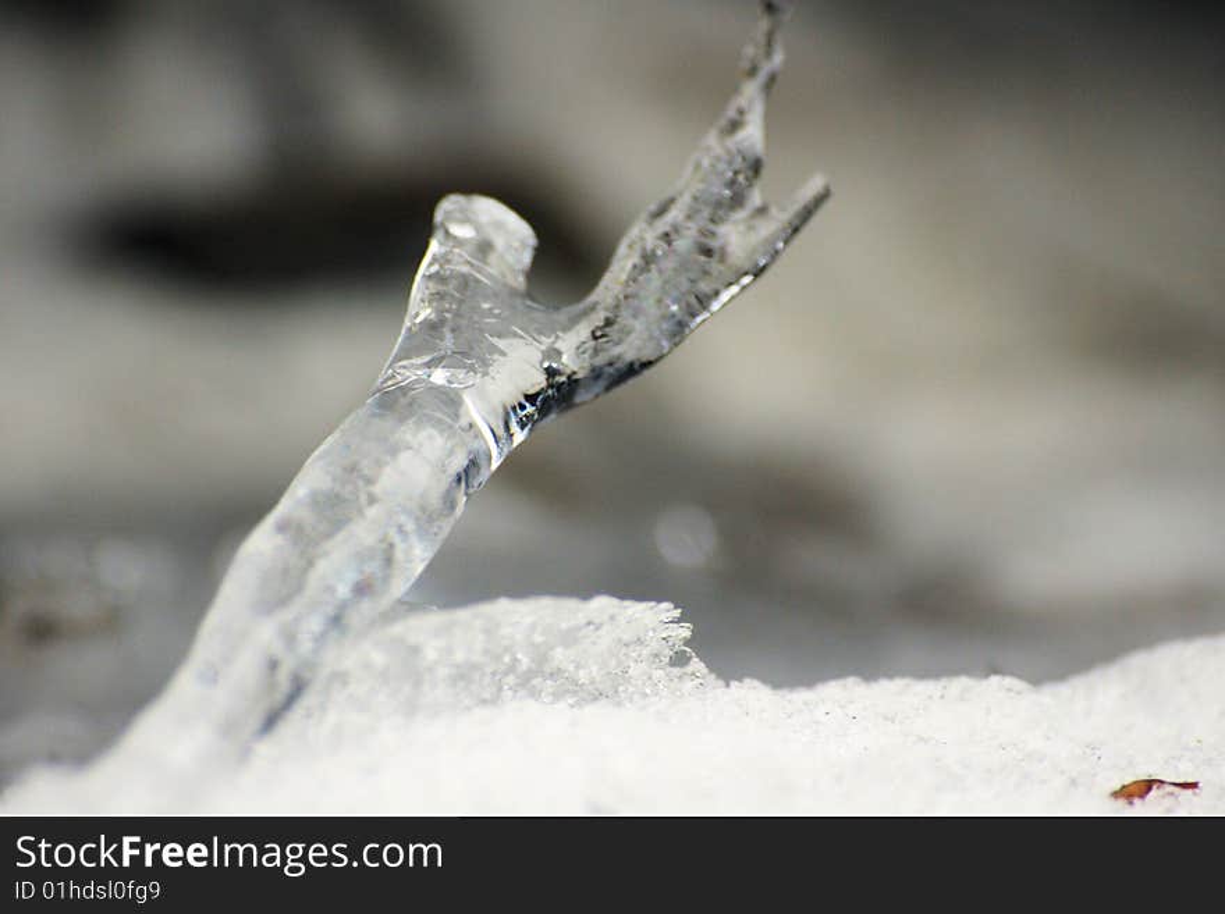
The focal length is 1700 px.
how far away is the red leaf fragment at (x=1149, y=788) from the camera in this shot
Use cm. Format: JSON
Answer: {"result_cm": 21.2}
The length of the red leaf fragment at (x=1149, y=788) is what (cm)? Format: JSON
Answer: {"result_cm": 1.1}
